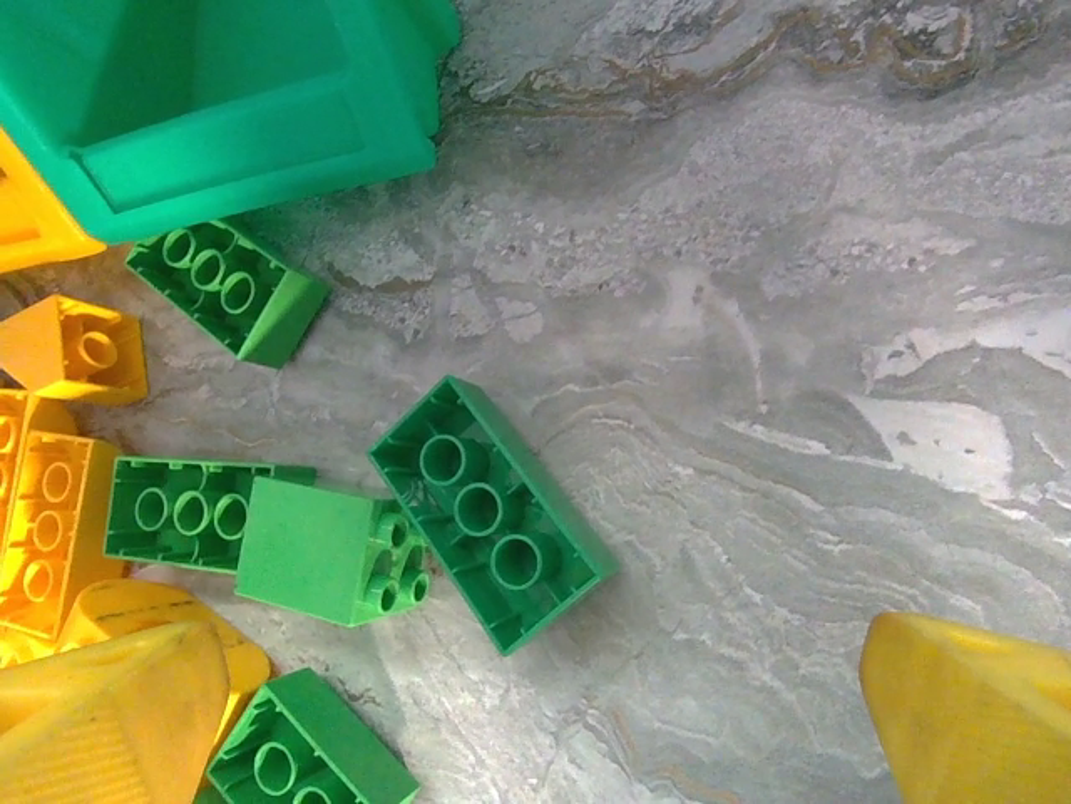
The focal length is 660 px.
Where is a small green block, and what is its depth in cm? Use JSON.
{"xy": [337, 556], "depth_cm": 16.3}
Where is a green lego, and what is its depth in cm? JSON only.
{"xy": [507, 535], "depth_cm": 15.8}
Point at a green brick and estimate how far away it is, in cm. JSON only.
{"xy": [258, 305], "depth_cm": 20.0}
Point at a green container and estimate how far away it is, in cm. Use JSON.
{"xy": [280, 121], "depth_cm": 17.5}
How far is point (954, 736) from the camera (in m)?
0.07
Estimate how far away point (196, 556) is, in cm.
19.4
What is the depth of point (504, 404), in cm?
18.8
